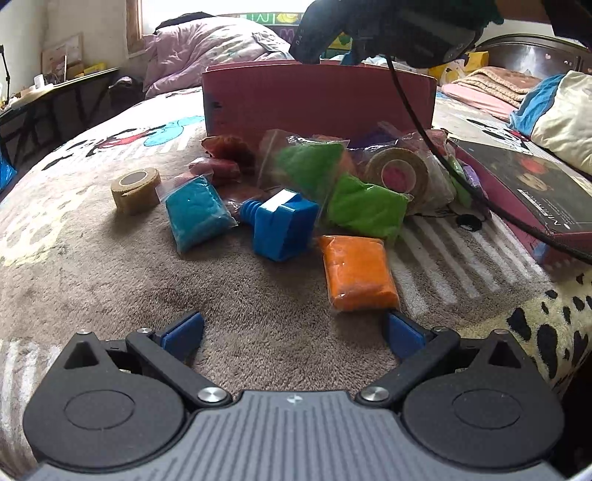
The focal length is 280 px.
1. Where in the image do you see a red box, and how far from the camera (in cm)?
318,98, 24.7 cm
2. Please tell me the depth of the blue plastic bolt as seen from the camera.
Around 15.9 cm
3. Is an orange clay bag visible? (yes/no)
Yes
